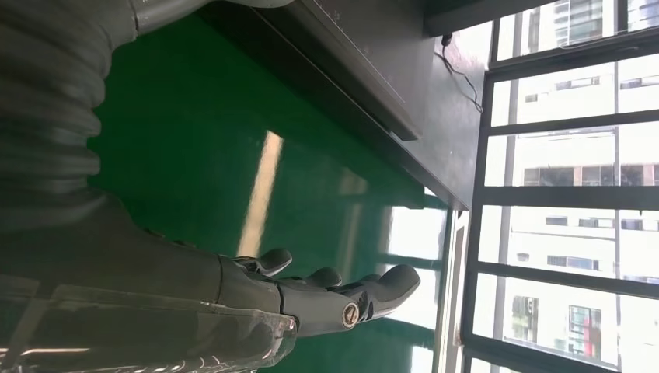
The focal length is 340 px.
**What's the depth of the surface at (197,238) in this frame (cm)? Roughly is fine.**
Its depth is about 25 cm.

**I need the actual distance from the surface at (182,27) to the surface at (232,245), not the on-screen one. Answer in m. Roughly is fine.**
The distance is about 0.17 m.

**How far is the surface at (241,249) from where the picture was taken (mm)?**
282 mm, roughly.

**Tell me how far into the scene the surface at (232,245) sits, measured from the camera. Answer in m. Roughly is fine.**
Somewhere near 0.28 m.

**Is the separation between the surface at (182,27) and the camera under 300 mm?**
Yes

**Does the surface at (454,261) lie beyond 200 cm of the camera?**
No

